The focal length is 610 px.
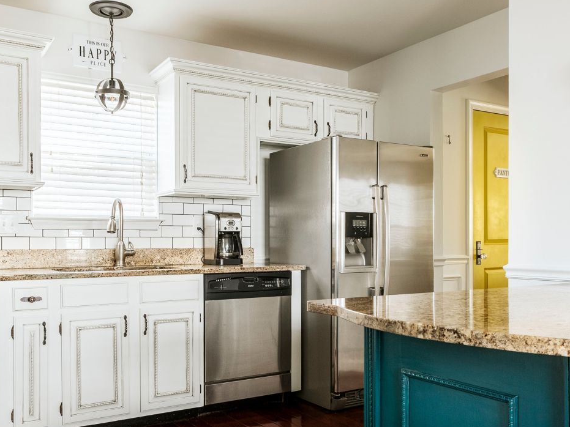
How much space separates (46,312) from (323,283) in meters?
1.72

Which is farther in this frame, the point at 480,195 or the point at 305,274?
the point at 480,195

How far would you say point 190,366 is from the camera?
3570 mm

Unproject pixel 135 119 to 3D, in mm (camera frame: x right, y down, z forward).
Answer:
(-1025, -630, 4165)

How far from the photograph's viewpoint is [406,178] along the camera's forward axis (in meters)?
4.17

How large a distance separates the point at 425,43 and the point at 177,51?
177cm

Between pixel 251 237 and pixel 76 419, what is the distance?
187 cm

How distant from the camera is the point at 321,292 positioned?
3948mm

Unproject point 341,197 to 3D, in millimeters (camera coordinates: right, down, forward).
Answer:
(355, -89, 3930)

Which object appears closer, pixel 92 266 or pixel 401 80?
pixel 92 266

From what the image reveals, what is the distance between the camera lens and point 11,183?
3.38 meters

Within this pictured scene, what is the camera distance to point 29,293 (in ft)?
10.1

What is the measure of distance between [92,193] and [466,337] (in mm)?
3239

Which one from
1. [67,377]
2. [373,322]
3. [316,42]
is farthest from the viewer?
[316,42]

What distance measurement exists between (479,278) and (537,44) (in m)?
2.21

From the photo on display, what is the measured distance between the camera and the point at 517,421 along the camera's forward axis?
1266 mm

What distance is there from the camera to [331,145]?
155 inches

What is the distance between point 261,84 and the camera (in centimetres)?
431

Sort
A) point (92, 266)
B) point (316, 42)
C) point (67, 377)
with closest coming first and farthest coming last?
point (67, 377) → point (92, 266) → point (316, 42)

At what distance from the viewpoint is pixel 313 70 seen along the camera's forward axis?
5118mm

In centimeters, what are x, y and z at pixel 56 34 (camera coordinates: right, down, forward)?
(-147, -113, 392)

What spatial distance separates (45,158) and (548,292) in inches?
118

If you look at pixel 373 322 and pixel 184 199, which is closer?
pixel 373 322
